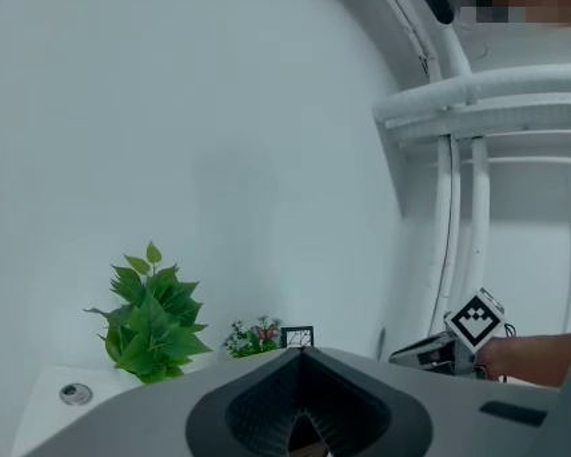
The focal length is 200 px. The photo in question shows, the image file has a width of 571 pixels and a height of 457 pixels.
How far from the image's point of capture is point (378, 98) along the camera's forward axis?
3.541ft

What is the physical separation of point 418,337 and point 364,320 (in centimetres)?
29.9

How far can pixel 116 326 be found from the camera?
0.888 ft

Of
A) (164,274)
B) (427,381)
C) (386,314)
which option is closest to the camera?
(427,381)

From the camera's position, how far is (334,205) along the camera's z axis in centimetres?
81.5

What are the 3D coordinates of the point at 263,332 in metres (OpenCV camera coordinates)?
(-0.053, 0.236, 0.425)

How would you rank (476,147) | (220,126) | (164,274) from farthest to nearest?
(476,147), (220,126), (164,274)

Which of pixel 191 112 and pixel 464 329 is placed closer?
pixel 464 329

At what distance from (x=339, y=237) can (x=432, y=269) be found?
527 millimetres

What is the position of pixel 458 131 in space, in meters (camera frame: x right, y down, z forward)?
(0.925, -0.562, 0.848)

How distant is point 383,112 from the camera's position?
999mm

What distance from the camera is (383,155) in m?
1.094

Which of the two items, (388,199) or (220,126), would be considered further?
(388,199)

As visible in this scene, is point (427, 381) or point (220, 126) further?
point (220, 126)

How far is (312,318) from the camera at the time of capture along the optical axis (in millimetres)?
743

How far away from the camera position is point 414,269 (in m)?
1.141

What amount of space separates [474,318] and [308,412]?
0.878ft

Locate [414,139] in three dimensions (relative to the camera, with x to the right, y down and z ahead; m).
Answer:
(0.782, -0.572, 1.079)

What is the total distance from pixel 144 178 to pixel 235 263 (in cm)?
31.6

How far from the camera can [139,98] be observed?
39.4 cm

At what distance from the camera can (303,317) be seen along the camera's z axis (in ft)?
2.339

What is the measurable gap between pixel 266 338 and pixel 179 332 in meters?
0.207

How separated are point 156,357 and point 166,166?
1.336 ft
